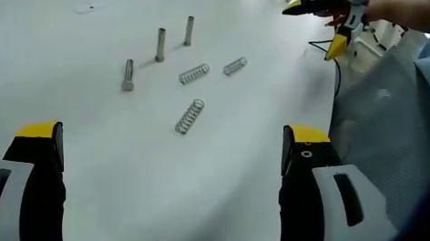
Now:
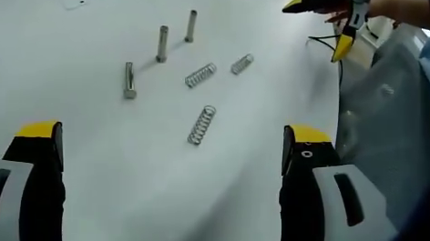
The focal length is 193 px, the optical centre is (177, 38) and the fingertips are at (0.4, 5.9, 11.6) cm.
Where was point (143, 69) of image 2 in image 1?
[142, 67]
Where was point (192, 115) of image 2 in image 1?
[182, 108]
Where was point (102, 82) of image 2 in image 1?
[104, 77]
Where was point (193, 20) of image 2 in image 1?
[191, 25]
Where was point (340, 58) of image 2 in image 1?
[334, 58]
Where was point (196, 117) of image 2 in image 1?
[185, 109]
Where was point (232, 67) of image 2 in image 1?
[225, 69]
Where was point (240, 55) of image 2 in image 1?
[234, 58]
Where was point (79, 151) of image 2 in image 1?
[79, 140]
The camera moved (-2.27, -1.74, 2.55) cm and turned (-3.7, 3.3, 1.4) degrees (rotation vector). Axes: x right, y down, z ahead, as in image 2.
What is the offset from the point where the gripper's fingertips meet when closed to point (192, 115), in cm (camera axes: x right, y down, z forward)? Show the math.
Same point in image 1: (182, 108)
Lens distortion: small
With the camera's turn undone = (182, 108) rotated by (3.7, -3.3, -1.4) degrees = (172, 94)
Parallax in y = 94 − 115 = -21 px
Pixels from centre = 94 − 38 = 56 px
Depth = (focal length × move down − pixels from centre × move ahead) ÷ parallax = (193 × (-1.74) − 56 × 2.55) ÷ (-21) = (-335.82 − 142.8) ÷ (-21) = -478.62 ÷ (-21) = 22.8 cm
Right of the camera ≈ 1.9 cm
Down from the camera ≈ 9.6 cm
Offset = (right, down, depth) − fingertips = (1.9, 9.6, 22.8) − (0.4, 5.9, 11.6) = (1.5, 3.7, 11.2) cm
Between the fingers? no
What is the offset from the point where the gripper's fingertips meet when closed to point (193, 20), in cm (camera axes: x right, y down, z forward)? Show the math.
Same point in image 1: (191, 25)
Lens distortion: small
With the camera's turn undone = (191, 25) rotated by (3.7, -3.3, -1.4) degrees = (179, 12)
Parallax in x = 179 − 193 = -14 px
Pixels from centre = 179 − 177 = 2 px
Depth = (focal length × move right − pixels from centre × move ahead) ÷ parallax = (193 × (-2.27) − 2 × 2.55) ÷ (-14) = (-438.11 − 5.1) ÷ (-14) = -443.21 ÷ (-14) = 31.7 cm
Right of the camera = (x − centre x) × depth ÷ focal length = (193 − 177) × 31.7 ÷ 193 = 2.6 cm
Down from the camera = (y − centre y) × depth ÷ focal length = (20 − 38) × 31.7 ÷ 193 = -3.0 cm
Offset = (right, down, depth) − fingertips = (2.6, -3.0, 31.7) − (0.4, 5.9, 11.6) = (2.2, -8.9, 20.1) cm
Between the fingers? no
